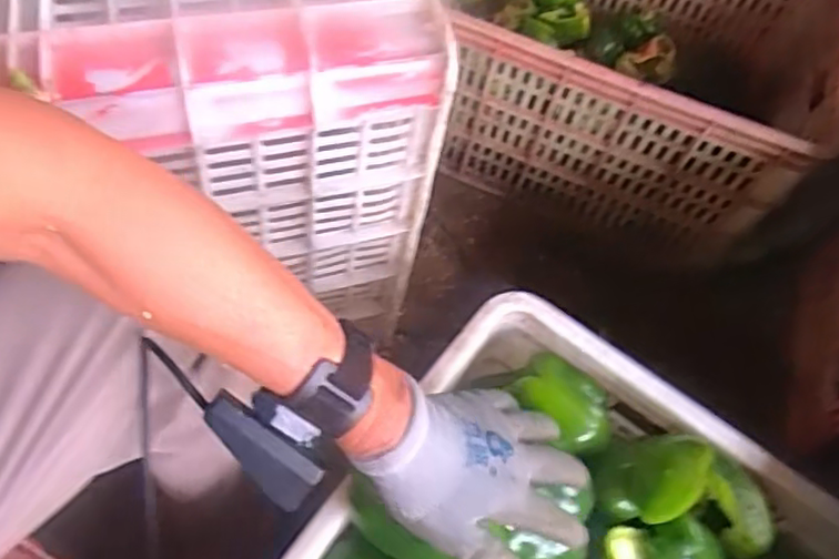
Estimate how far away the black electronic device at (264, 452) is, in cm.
36.2
